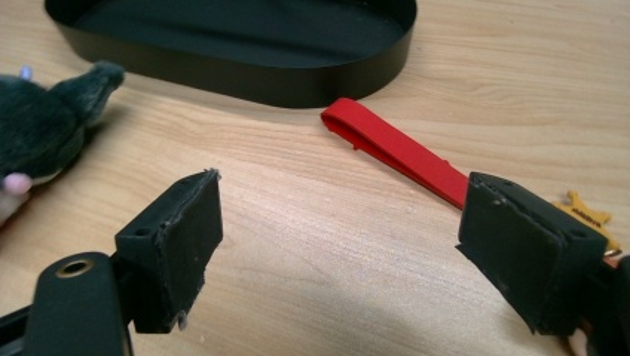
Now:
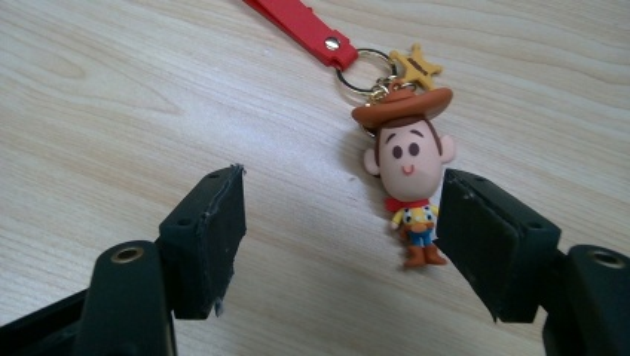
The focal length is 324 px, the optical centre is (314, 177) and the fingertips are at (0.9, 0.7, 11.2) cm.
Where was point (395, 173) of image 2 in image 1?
out of view
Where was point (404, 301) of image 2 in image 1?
out of view
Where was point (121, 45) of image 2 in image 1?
[264, 210]
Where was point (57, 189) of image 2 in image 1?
out of view
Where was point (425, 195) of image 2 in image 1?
out of view
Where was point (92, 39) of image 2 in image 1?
[238, 205]
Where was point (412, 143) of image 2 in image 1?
out of view
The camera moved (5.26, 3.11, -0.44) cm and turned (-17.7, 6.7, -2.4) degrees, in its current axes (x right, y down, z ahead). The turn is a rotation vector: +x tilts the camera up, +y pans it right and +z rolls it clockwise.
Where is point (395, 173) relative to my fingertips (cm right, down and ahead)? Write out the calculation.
In image 1: out of view, so can't triangulate
Estimated depth ≈ 12.5 cm
Right of the camera = (x - centre x) · depth / focal length = (395 - 314) · 12.5 / 324 = 3.1 cm
Down from the camera = (y - centre y) · depth / focal length = (173 - 177) · 12.5 / 324 = -0.2 cm
From the fingertips = (right, down, depth) - fingertips = (3.1, -0.2, 12.5) - (0.9, 0.7, 11.2) = (2.2, -0.9, 1.3) cm
Would the fingertips close on that exact spot? maybe
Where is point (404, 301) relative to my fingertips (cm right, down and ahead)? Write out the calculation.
In image 1: out of view, so can't triangulate
Estimated depth ≈ 12.8 cm
Right of the camera = (x - centre x) · depth / focal length = (404 - 314) · 12.8 / 324 = 3.6 cm
Down from the camera = (y - centre y) · depth / focal length = (301 - 177) · 12.8 / 324 = 4.9 cm
From the fingertips = (right, down, depth) - fingertips = (3.6, 4.9, 12.8) - (0.9, 0.7, 11.2) = (2.7, 4.2, 1.6) cm
Would the fingertips close on that exact spot? no
